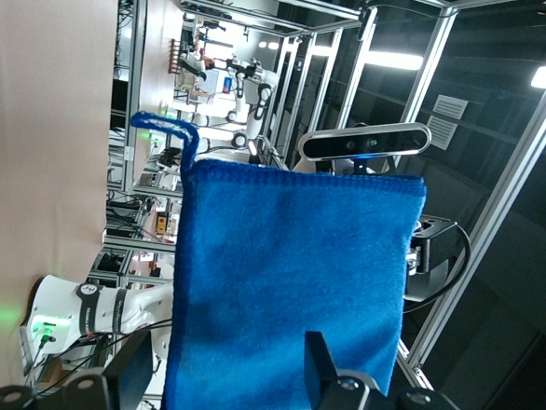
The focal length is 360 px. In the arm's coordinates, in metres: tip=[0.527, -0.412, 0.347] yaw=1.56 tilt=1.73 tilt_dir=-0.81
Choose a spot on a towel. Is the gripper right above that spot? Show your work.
Towel: at (286, 254)
Where the gripper would land: (228, 360)
Gap right in the picture ≈ 0.038 m
Gap up in the picture ≈ -0.035 m, after correcting for the viewing angle (in raw pixels, the point is above the landing spot)
Picture right, in the arm's axes = (cos(yaw), sin(yaw)) = (cos(1.56), sin(1.56)) = (0.011, 1.000)
Picture up, in the arm's axes = (-sin(yaw), cos(yaw)) = (-1.000, 0.011)
Move = gap right × picture right + gap up × picture up = 0.038 × (0.011, 1.000) + (-0.035) × (-1.000, 0.011) = (0.035, 0.038) m
New position = tip + move = (0.527, -0.412) + (0.035, 0.038) = (0.562, -0.374) m
Distance to move = √(0.035² + 0.038²) = 0.052 m
Lined up (within 0.02 m)? 0.052 ≥ 0.02, so no
